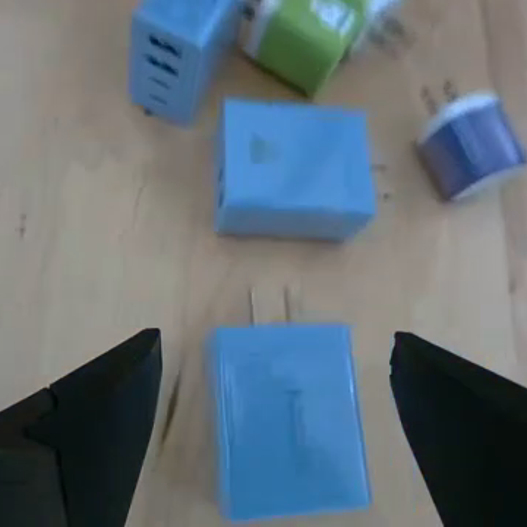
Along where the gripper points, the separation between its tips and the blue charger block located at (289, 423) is 0.8 in.
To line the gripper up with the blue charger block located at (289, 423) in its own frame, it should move 0.3 in right and 1.4 in down.
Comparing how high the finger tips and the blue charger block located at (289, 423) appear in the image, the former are higher.
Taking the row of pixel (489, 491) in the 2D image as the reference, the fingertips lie above it.
